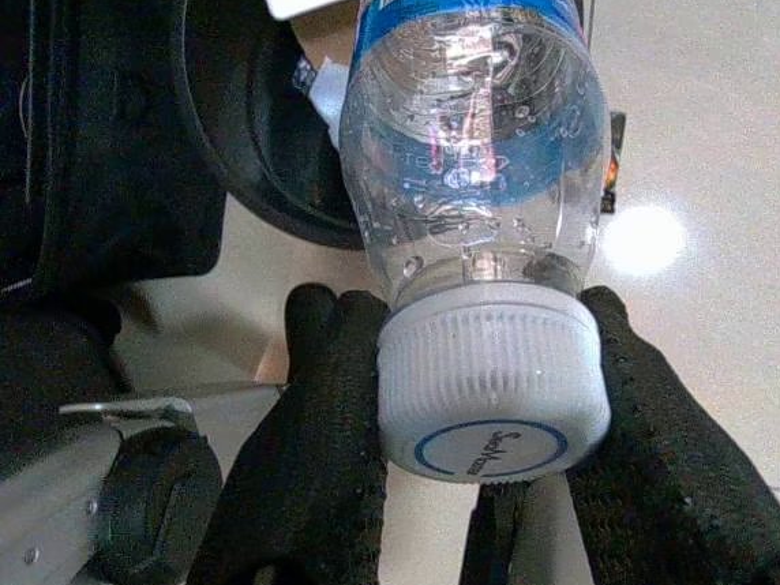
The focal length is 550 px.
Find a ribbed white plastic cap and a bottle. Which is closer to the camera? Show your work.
Ribbed white plastic cap: at (492, 393), depth ~ 6.3 cm
Bottle: at (473, 134), depth ~ 9.6 cm
Comparison: 6.3 < 9.6
Closer to the camera: ribbed white plastic cap
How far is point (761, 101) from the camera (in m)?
0.505
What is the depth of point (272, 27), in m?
0.392
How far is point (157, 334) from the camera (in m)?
0.615
